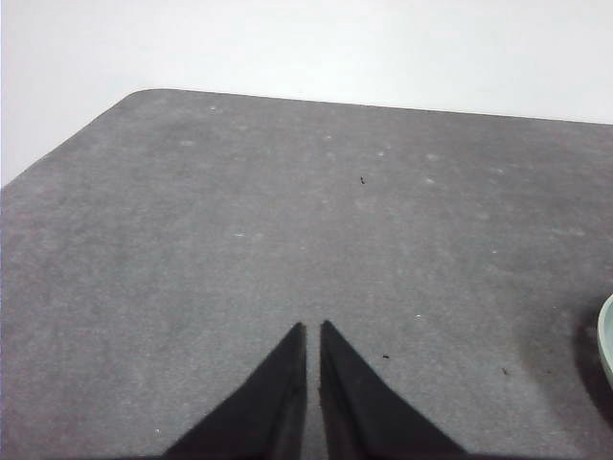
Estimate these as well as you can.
Q: please estimate depth for the surface at (x=182, y=133)
Measure in cm.
A: 54.8 cm
Q: Along the viewing direction, how far away is the surface at (x=253, y=41) in cm?
A: 65.3 cm
Q: Which is nearer to us in this shot, the surface at (x=465, y=86) or the surface at (x=30, y=338)?
A: The surface at (x=30, y=338)
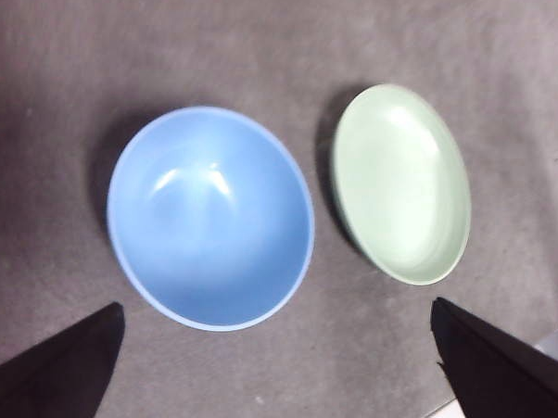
Q: please estimate depth for the bowl seen at (x=210, y=217)
Measure in cm.
A: 30.7 cm
Q: Along the viewing direction, how far away is the plate seen at (x=401, y=183) in cm?
A: 43.8 cm
Q: Which is nearer to us in this shot, the surface at (x=119, y=325) or the surface at (x=455, y=276)?
A: The surface at (x=119, y=325)
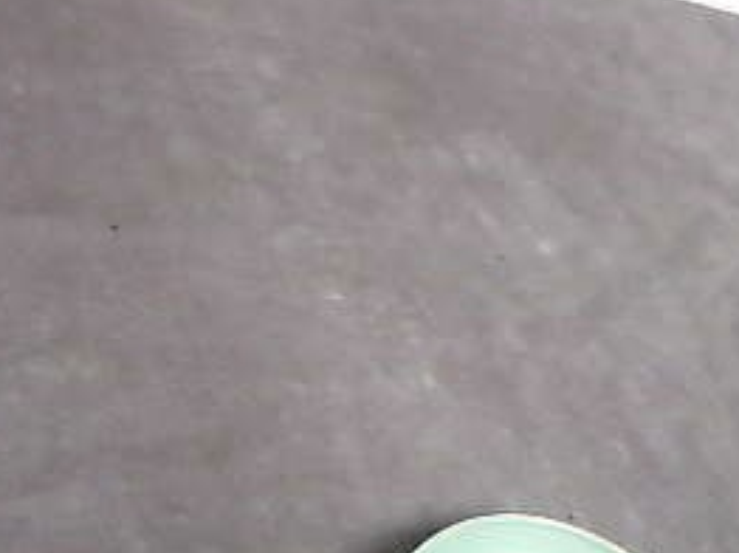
Q: please estimate depth for the surface at (x=410, y=345)
Measure in cm.
A: 59.5 cm
Q: Along the viewing direction, how far away is the surface at (x=483, y=277) in cm?
A: 66.3 cm
